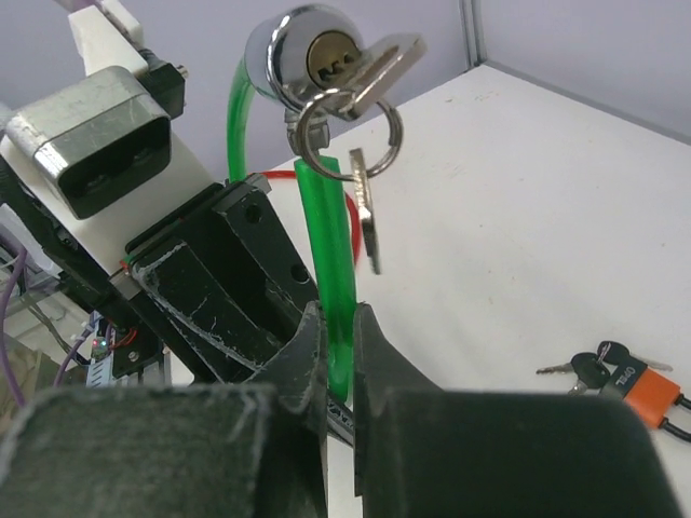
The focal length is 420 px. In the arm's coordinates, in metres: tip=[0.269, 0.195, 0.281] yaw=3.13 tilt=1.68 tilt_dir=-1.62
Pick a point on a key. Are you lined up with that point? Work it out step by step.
Key: pixel (618, 353)
Going straight down, the gripper lands at: (343, 311)
Error right in the image ≈ 0.166 m
Error up in the image ≈ 0.112 m, ignoring height (the point only appears below the landing spot because of the viewpoint)
Image right, in the arm's axes = (cos(yaw), sin(yaw)) = (cos(3.13), sin(3.13)) = (-1.000, 0.012)
Image up, in the arm's axes = (-sin(yaw), cos(yaw)) = (-0.012, -1.000)
Move = error right × image right + error up × image up = 0.166 × (-1.000, 0.012) + 0.112 × (-0.012, -1.000) = (-0.167, -0.110) m
Target = tip + move = (0.269, 0.195) + (-0.167, -0.110) = (0.102, 0.085) m
Distance to move = √((-0.167)² + (-0.110)²) = 0.200 m
Lined up (within 0.02 m)? 0.200 ≥ 0.02, so no
